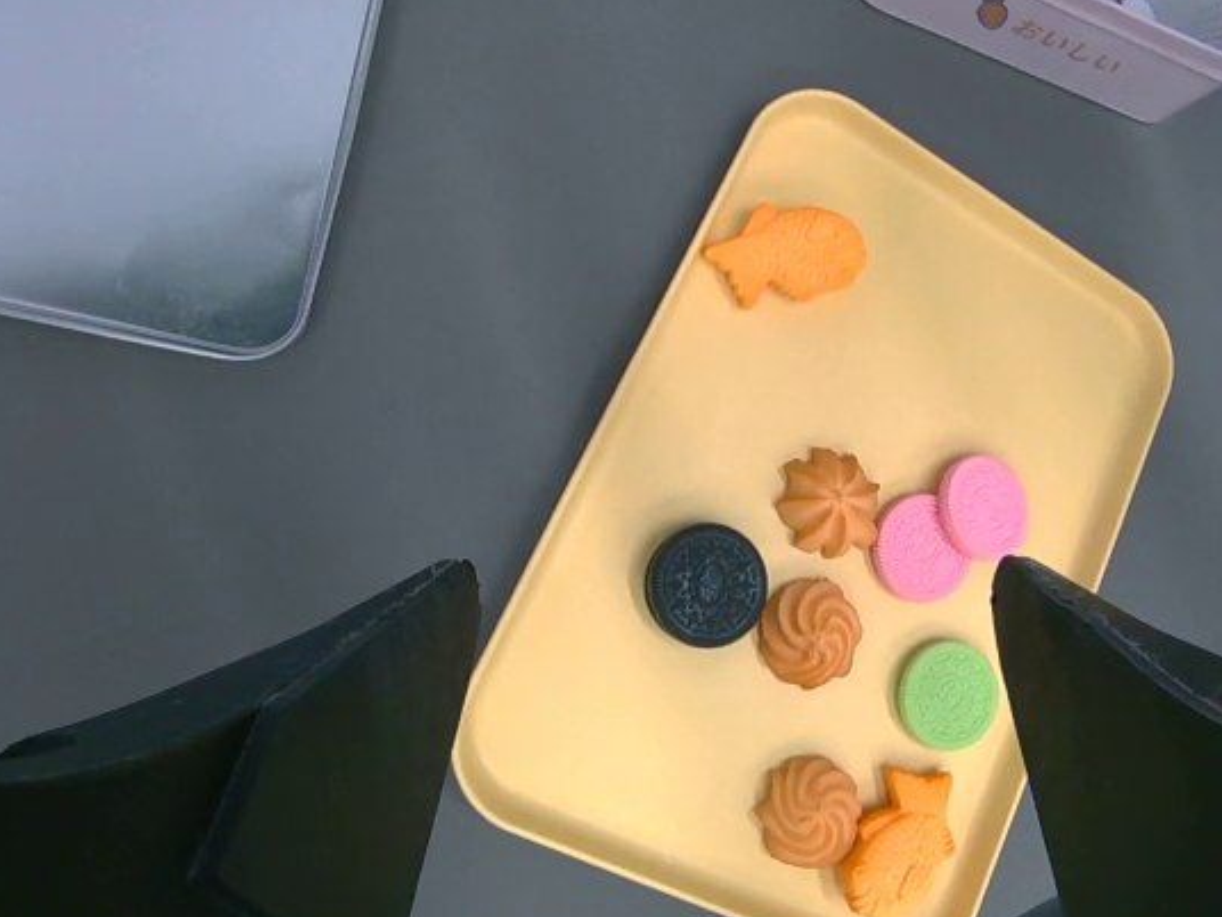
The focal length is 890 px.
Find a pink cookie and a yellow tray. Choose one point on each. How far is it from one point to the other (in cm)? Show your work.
Pink cookie: pixel (915, 562), depth ≈ 36.0 cm
Yellow tray: pixel (616, 744), depth ≈ 32.4 cm
Gap in the image plane ≈ 13.2 cm
Depth gap = 36.0 − 32.4 = 3.6 cm
Total distance = √(gap in the image plane² + depth gap²) = √(13.2² + 3.6²) = 13.7 cm
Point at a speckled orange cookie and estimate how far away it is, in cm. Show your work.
Location: (890, 870)
Edges: (860, 825), (942, 860)
Size in the image = √((942 − 860)² + (860 − 825)²) = 89 px
Real size ≈ 3.5 cm
Depth = focal length × real size / size in the image = 890 × 3.5 / 89 = 35.0 cm
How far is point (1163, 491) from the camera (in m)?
0.410
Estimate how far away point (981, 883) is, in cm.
35.4
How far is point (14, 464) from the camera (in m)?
0.274
